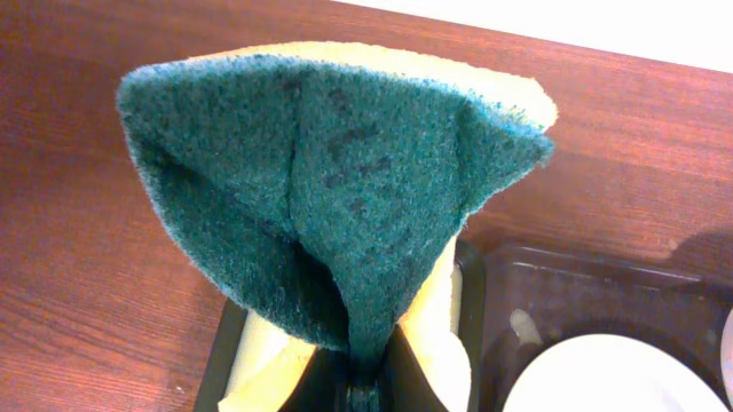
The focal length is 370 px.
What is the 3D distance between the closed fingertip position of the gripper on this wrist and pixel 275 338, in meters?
0.23

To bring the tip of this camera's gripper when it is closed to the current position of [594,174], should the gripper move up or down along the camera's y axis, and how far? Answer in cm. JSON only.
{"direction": "up", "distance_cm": 6.7}

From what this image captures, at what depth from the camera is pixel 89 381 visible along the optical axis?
28.5cm

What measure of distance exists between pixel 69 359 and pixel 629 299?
0.47m

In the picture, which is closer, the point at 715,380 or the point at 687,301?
the point at 715,380

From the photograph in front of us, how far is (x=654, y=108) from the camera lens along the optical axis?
411 millimetres

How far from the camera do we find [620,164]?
0.38 meters

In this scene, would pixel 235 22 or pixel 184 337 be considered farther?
pixel 235 22

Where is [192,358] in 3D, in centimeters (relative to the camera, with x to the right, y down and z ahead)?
(-13.9, 12.1, 29.5)

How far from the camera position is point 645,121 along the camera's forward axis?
0.40 m

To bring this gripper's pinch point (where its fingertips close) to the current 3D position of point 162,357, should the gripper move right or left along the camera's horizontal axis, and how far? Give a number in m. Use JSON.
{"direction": "left", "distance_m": 0.163}

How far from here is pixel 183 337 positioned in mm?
301

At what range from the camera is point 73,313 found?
30.4 centimetres

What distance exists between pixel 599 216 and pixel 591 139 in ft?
0.29

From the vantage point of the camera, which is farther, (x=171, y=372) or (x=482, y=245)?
(x=482, y=245)

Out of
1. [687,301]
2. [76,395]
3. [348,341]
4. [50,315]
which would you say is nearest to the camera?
[348,341]

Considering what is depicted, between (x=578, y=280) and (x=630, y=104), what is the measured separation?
0.22m

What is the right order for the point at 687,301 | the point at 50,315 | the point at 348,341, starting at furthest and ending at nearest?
the point at 687,301 → the point at 50,315 → the point at 348,341

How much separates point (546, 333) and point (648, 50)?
1.161 feet

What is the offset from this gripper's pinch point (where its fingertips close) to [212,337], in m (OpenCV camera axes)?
(-0.125, 0.072, 0.206)

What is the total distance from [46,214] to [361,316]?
1.280 ft

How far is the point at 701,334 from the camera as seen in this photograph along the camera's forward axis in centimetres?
31.8

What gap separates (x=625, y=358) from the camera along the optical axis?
11.59 inches

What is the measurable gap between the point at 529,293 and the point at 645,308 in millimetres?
103

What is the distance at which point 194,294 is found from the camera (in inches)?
12.35

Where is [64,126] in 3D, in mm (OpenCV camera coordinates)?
(-304, -81, 370)

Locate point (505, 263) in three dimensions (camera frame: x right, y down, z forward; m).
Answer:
(0.124, 0.051, 0.332)
